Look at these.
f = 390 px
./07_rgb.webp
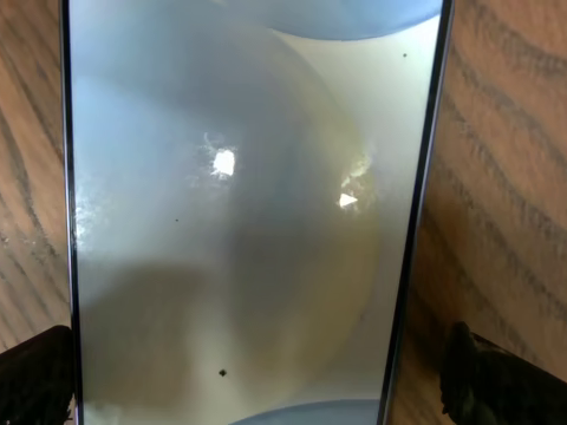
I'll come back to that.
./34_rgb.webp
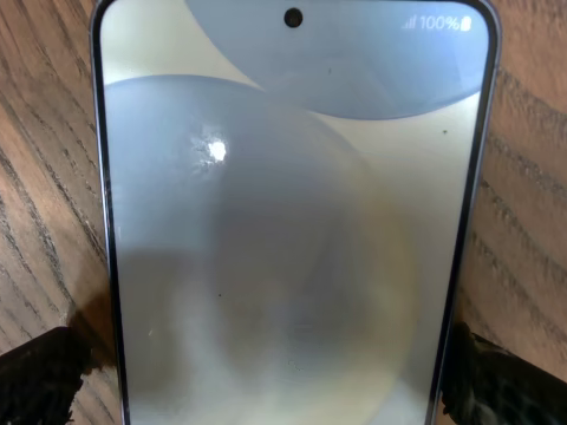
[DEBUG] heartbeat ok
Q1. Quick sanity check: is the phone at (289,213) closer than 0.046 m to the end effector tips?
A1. Yes

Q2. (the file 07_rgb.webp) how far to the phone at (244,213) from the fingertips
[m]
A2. 0.035

